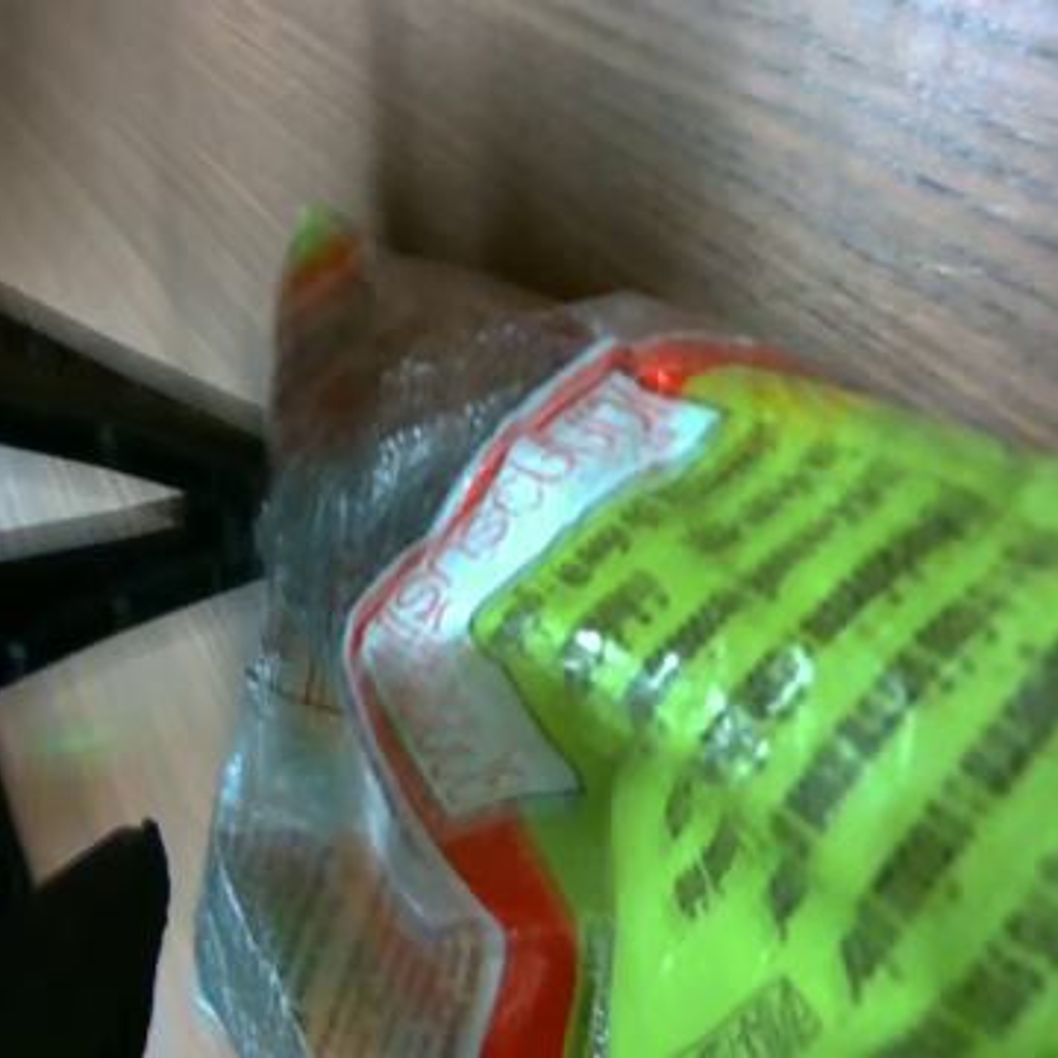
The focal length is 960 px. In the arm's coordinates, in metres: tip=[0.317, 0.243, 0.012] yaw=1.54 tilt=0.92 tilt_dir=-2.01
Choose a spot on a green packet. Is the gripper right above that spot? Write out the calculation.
Green packet: pixel (877, 718)
Where the gripper would land: (458, 876)
Error right in the image ≈ 0.039 m
Error up in the image ≈ 0.025 m
Image right, in the arm's axes = (cos(yaw), sin(yaw)) = (cos(1.54), sin(1.54)) = (0.031, 1.000)
Image up, in the arm's axes = (-sin(yaw), cos(yaw)) = (-1.000, 0.031)
Move = error right × image right + error up × image up = 0.039 × (0.031, 1.000) + 0.025 × (-1.000, 0.031) = (-0.024, 0.040) m
New position = tip + move = (0.317, 0.243) + (-0.024, 0.040) = (0.293, 0.283) m
Length of the move = √((-0.024)² + 0.040²) = 0.047 m
Lined up (within 0.02 m)? 0.047 ≥ 0.02, so no
